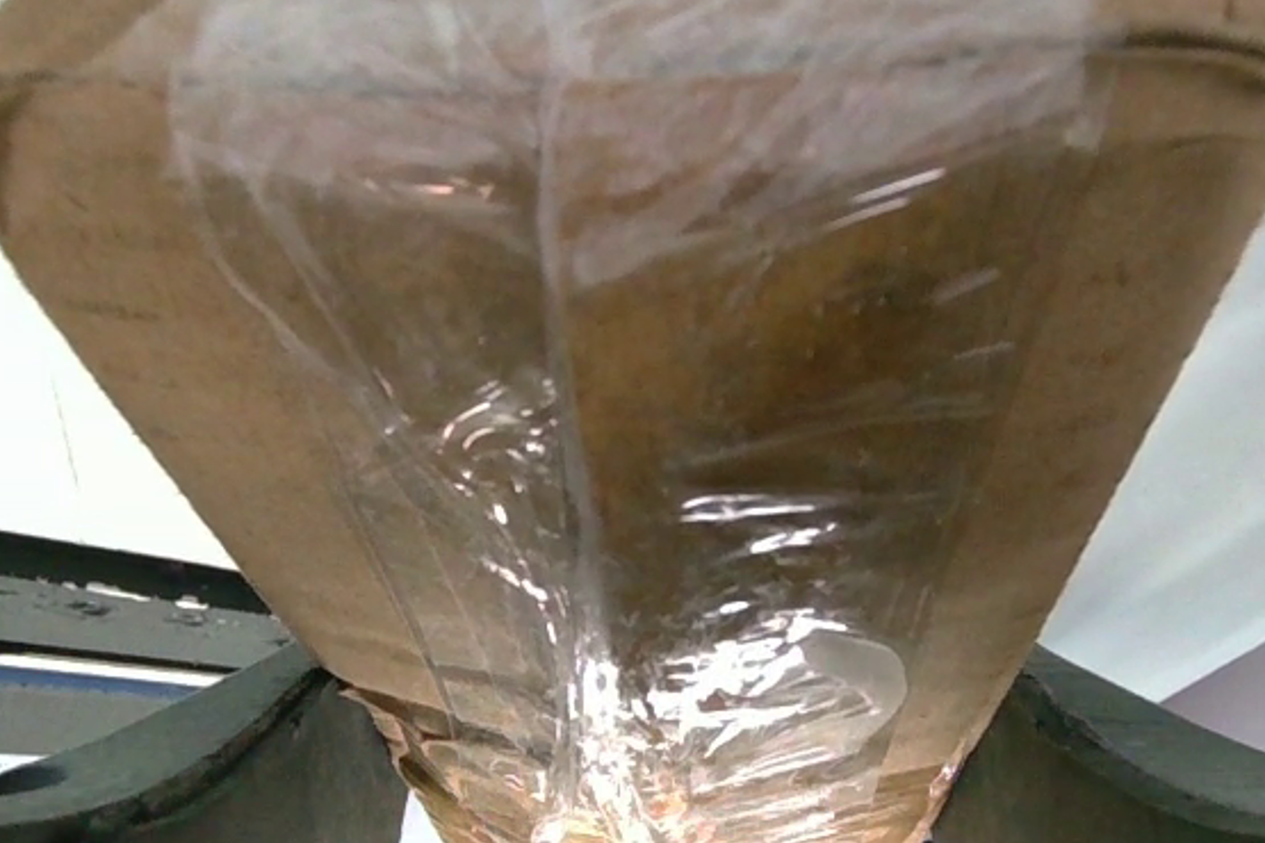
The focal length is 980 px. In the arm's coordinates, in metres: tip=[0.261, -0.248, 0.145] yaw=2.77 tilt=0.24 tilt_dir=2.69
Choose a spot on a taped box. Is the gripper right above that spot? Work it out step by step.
Taped box: pixel (621, 269)
Where the gripper would land: (670, 592)
Offset right in the picture ~ -0.009 m
Offset up in the picture ~ 0.093 m
Picture right, in the arm's axes = (cos(yaw), sin(yaw)) = (cos(2.77), sin(2.77)) = (-0.932, 0.363)
Picture up, in the arm's axes = (-sin(yaw), cos(yaw)) = (-0.363, -0.932)
Move = offset right * picture right + offset up * picture up = -0.009 * (-0.932, 0.363) + 0.093 * (-0.363, -0.932) = (-0.025, -0.090) m
Target = tip + move = (0.261, -0.248) + (-0.025, -0.090) = (0.236, -0.338) m
Distance to move = sqrt((-0.025)**2 + (-0.090)**2) = 0.093 m
Lined up (within 0.02 m)? 0.093 >= 0.02, so no
